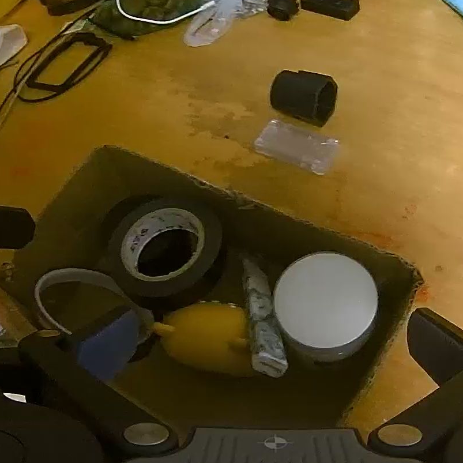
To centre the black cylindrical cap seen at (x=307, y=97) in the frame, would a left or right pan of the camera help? right
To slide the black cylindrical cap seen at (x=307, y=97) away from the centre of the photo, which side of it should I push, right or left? left
